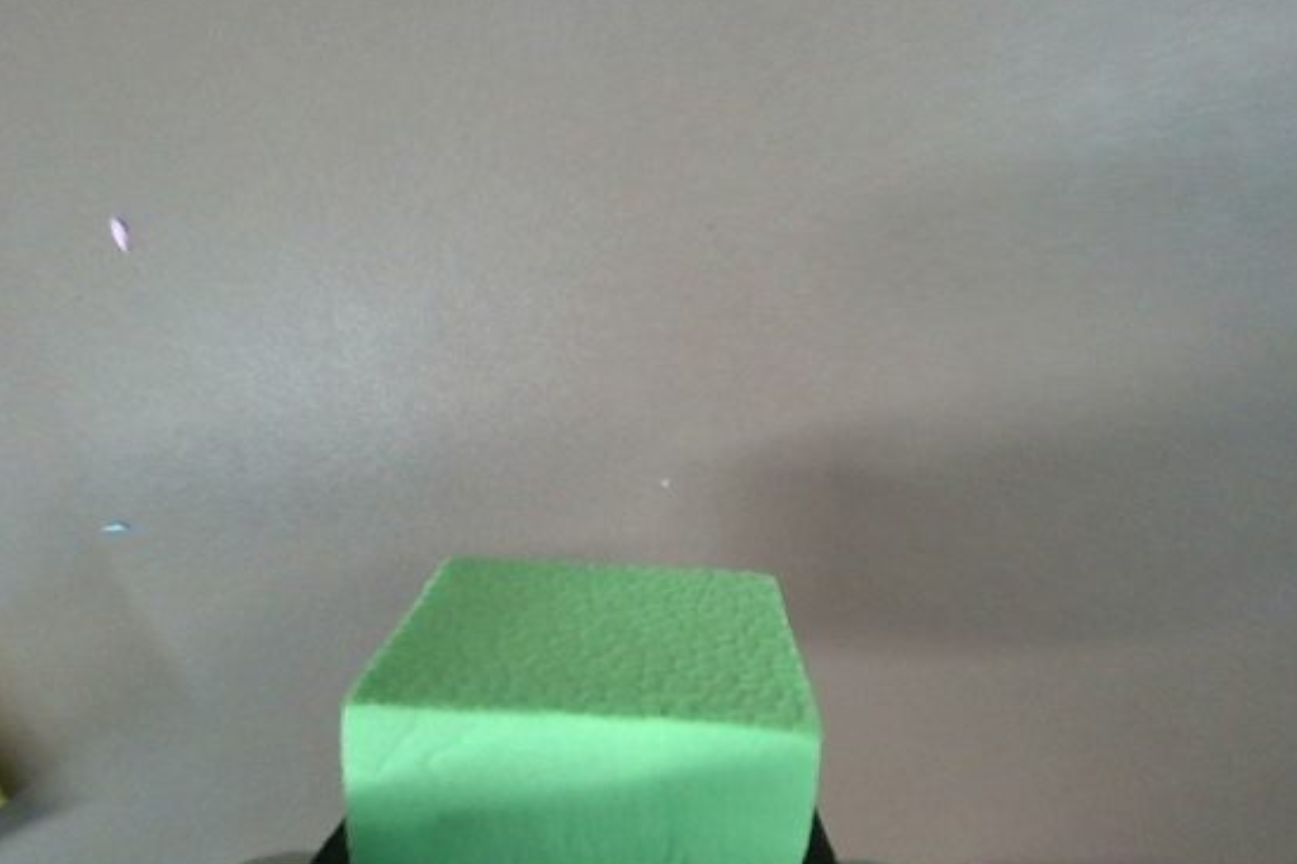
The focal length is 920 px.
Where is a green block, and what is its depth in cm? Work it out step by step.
Pixel: (581, 744)
Edge pixels: (348, 800), (812, 805)
Apparent size = sqrt((812 - 348)**2 + (805 - 800)**2) = 464 px
True size ~ 5.8 cm
Depth = focal length * true size / apparent size = 920 * 5.8 / 464 = 11.5 cm
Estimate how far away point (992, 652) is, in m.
0.26
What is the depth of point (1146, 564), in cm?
25.2
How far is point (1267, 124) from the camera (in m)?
0.23
